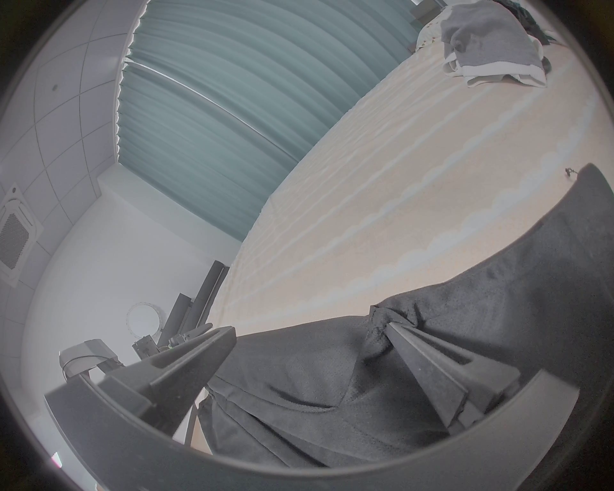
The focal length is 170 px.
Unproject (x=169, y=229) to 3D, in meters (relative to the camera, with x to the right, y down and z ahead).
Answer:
(-1.890, -0.221, 1.859)

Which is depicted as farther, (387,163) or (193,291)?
(193,291)

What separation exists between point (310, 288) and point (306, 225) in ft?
0.508

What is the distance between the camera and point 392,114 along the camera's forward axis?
0.928ft

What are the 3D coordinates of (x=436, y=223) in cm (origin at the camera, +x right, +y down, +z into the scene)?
(10.6, -1.8, 11.3)

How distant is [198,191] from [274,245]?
2.014 m

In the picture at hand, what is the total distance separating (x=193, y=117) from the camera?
1145 mm

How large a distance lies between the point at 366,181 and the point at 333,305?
186 millimetres

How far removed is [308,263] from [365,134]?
34.9 cm

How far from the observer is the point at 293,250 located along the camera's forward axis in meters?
0.324

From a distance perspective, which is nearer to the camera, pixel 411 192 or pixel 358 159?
pixel 411 192

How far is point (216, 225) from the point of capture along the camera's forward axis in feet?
7.414

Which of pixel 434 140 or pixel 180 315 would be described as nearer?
pixel 434 140

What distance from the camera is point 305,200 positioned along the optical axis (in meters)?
0.439

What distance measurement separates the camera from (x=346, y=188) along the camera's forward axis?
27.9cm

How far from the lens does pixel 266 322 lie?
255 millimetres

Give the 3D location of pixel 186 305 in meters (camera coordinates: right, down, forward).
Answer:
(-1.502, 0.746, 1.725)

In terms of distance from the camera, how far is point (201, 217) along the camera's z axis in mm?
2161

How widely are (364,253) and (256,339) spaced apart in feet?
0.703

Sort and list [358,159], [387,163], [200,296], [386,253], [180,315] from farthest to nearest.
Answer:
[200,296], [180,315], [358,159], [387,163], [386,253]

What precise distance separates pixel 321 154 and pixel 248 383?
2.419 ft

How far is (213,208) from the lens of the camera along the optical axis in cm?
201.3

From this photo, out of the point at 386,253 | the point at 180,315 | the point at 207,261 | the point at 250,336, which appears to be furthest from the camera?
the point at 207,261
